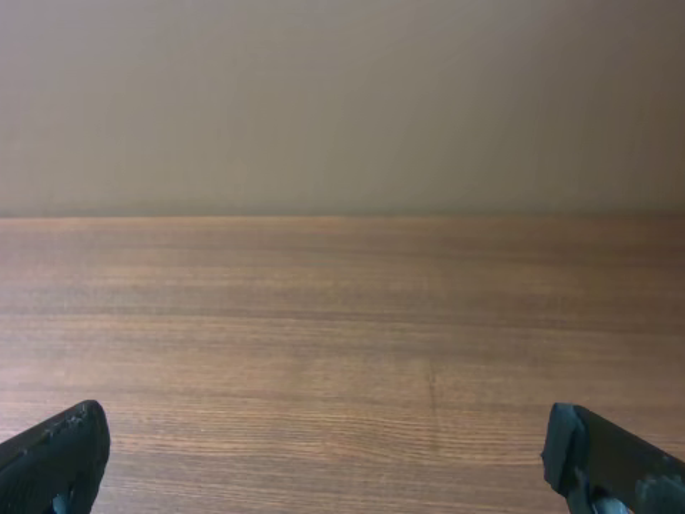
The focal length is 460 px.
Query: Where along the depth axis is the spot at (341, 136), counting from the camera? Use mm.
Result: 598 millimetres.
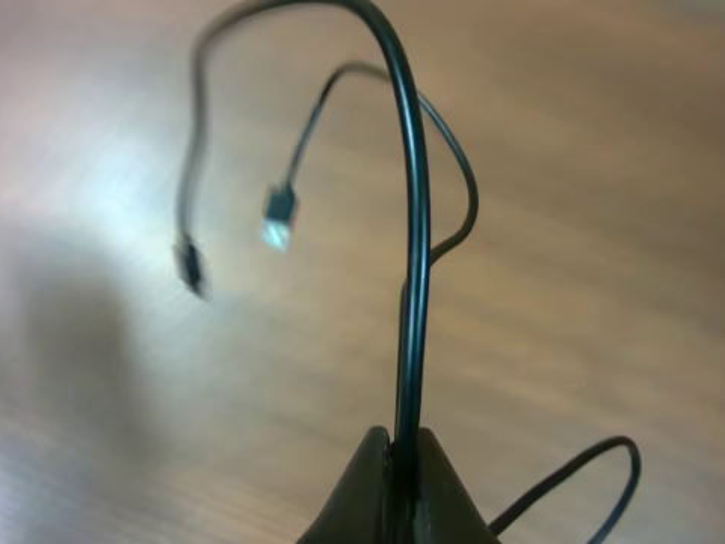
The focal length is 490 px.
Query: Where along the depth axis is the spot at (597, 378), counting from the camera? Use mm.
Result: 365 millimetres.
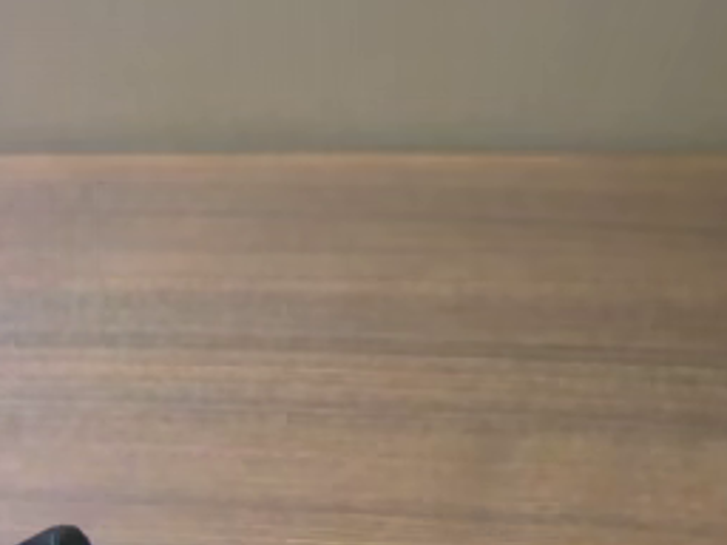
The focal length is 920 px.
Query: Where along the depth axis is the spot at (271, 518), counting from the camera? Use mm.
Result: 367 millimetres.
